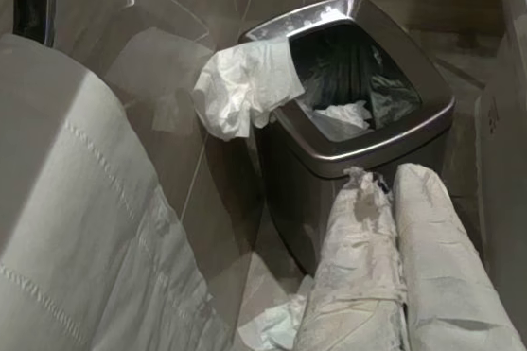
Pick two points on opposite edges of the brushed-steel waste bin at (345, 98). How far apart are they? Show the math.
Physical span ≈ 21.6 cm
Endpoints: (261, 167), (415, 43)
Span in pixels = √((415 − 261)² + (167 − 43)²) = 198 px
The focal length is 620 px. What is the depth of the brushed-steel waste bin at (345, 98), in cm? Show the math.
Depth = focal length × physical span / span in pixels = 620 × 21.6 / 198 = 67.6 cm
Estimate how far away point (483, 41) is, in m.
1.104
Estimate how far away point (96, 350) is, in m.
0.222
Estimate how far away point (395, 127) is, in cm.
59.2
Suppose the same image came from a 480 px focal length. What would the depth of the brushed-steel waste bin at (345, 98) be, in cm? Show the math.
Depth = focal length × physical span / span in pixels = 480 × 21.6 / 198 = 52.4 cm
